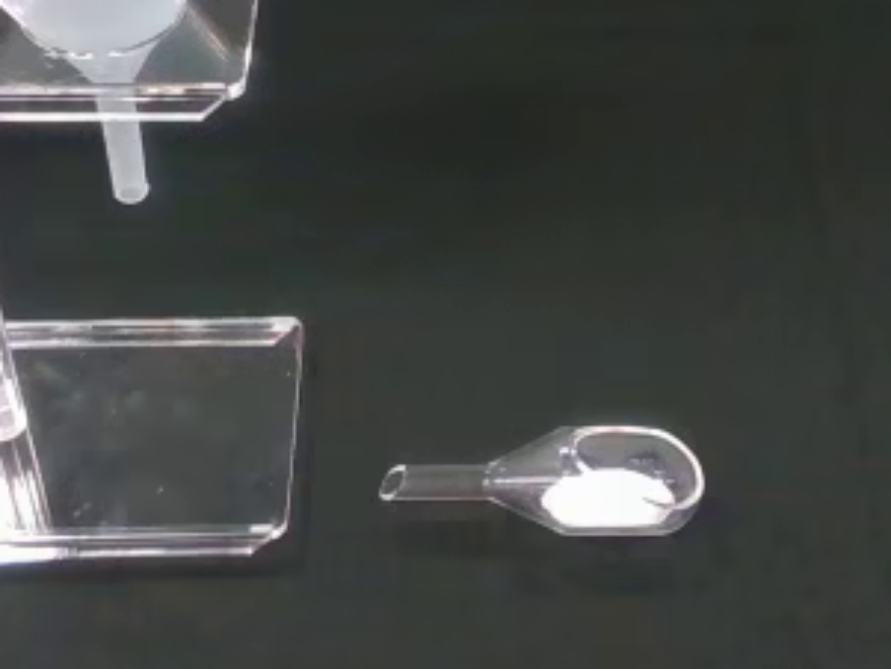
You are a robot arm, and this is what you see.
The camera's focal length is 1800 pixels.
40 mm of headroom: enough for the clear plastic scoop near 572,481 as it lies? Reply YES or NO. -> YES.
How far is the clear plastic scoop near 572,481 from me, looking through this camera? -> 600 mm.
